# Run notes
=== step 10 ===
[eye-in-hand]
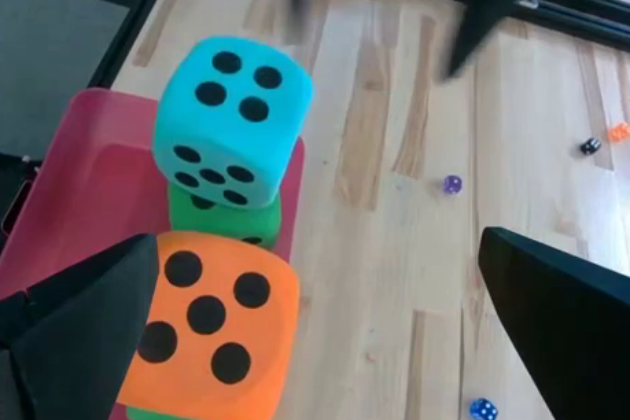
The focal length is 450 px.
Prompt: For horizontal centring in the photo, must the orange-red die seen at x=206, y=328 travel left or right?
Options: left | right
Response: right

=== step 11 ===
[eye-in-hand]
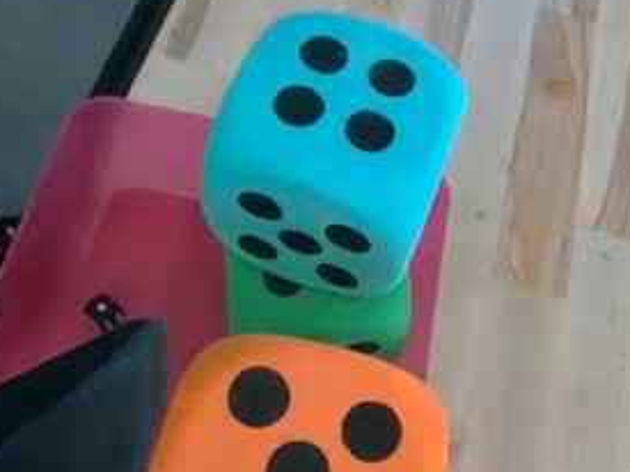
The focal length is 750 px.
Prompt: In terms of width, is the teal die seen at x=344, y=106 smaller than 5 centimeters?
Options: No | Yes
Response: No

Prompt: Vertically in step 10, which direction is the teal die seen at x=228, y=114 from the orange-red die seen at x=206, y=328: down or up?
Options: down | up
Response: up

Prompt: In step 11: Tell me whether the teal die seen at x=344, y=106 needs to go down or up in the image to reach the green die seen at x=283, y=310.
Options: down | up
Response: down

